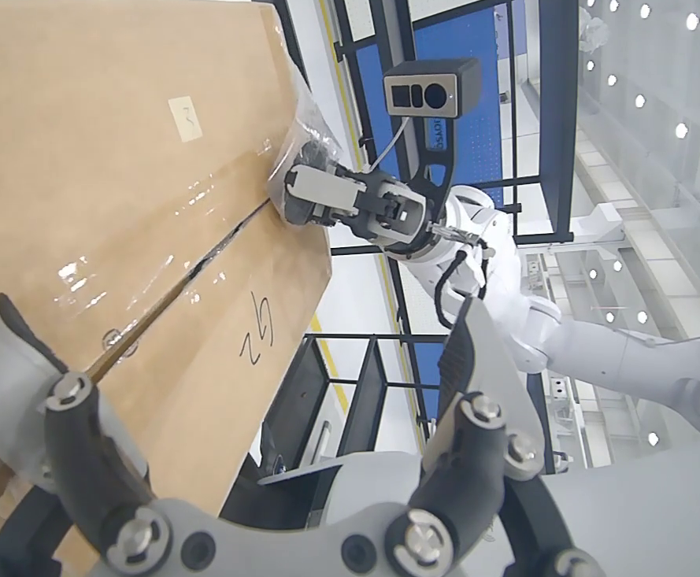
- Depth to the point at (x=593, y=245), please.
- The depth is 193.9 inches.
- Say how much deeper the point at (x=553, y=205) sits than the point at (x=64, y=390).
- It's 36.9 inches farther away.
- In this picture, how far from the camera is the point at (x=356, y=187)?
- It's 11.7 inches away.
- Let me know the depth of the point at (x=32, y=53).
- About 4.0 inches.
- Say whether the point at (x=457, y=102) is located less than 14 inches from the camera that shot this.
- Yes
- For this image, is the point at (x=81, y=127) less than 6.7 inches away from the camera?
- Yes
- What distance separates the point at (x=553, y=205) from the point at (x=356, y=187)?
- It's about 34.2 inches.
